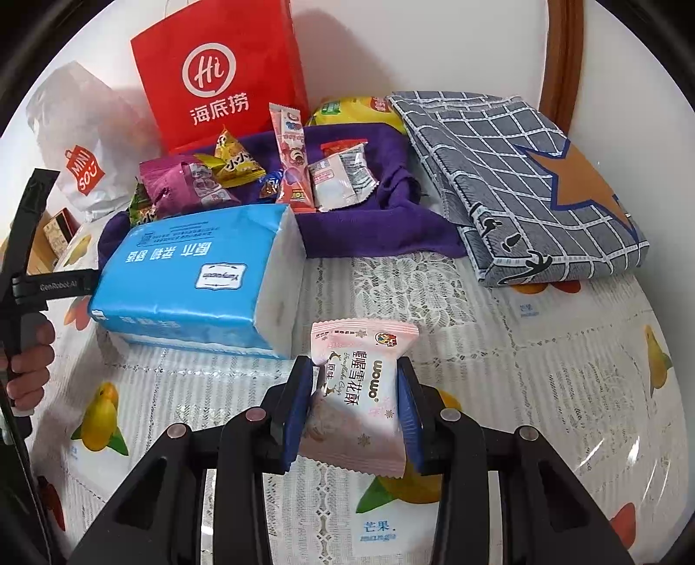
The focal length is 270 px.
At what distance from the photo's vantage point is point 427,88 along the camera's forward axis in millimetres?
351

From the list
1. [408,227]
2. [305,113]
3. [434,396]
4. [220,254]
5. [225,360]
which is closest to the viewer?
[434,396]

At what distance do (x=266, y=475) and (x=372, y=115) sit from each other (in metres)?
0.404

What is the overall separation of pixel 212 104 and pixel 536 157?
0.440 m

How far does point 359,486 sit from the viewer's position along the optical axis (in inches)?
4.31

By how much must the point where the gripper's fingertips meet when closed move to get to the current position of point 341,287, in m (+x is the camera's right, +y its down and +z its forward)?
(-0.009, -0.042, 0.055)

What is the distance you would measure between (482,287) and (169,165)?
31.0cm

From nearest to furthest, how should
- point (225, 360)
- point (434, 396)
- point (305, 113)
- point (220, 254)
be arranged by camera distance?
point (434, 396)
point (220, 254)
point (225, 360)
point (305, 113)

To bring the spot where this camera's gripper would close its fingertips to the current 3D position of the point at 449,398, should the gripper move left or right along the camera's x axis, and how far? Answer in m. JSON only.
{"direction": "right", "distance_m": 0.053}

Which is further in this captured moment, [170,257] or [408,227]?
[408,227]

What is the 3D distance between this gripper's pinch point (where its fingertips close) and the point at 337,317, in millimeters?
49

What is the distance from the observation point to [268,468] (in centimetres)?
6.2

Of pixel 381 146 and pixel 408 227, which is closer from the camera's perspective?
pixel 408 227

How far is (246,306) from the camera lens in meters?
0.113

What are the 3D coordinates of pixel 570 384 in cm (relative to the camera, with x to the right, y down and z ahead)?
(14.5, 5.9, 12.7)

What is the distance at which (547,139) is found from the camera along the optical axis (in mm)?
250

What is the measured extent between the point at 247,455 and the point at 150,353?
16.5 cm

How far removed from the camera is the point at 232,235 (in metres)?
0.135

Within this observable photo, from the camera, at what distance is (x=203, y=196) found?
21.3 cm

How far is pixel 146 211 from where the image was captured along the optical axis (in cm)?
21.9

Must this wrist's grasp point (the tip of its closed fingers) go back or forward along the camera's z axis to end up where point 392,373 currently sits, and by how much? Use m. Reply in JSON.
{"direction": "back", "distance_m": 0.022}

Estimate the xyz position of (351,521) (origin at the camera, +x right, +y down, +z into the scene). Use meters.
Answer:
(-0.001, 0.112, 0.097)

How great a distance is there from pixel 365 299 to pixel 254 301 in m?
0.083

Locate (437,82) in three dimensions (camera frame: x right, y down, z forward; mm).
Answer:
(148, -372, 340)

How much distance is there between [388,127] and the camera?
28.0cm

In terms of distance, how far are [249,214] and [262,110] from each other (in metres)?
0.245
